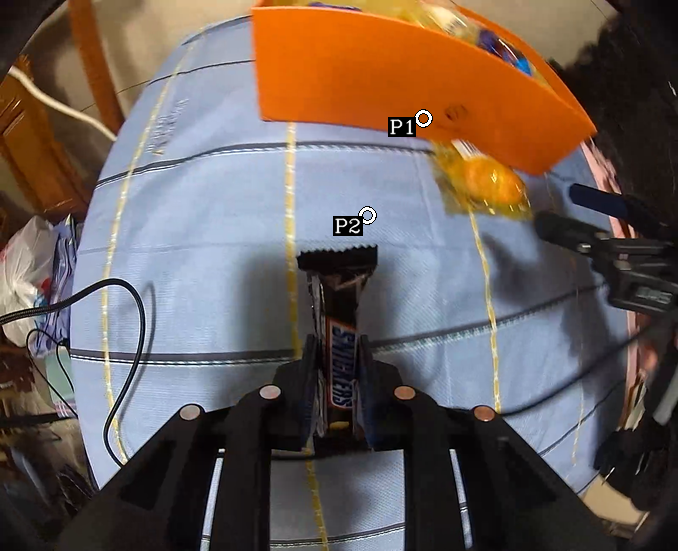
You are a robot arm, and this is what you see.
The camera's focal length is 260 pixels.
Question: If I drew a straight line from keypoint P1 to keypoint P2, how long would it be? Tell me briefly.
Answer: About 10.9 cm, straight-line.

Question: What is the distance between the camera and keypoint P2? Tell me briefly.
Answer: Looks like 19.3 cm.

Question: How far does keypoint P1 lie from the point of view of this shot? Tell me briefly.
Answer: That's 19.0 cm.

